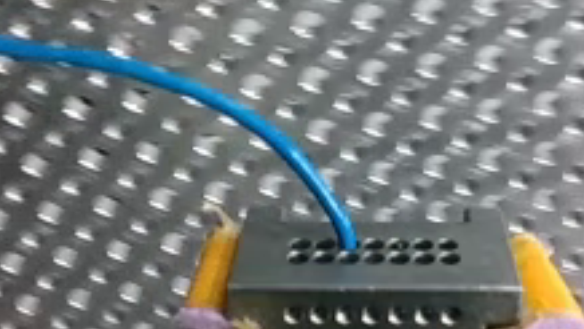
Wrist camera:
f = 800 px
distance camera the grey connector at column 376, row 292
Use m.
0.114
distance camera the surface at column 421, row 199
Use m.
0.291
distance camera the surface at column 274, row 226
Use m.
0.127
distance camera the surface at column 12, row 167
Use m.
0.291
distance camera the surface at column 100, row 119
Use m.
0.281
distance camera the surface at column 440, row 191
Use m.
0.289
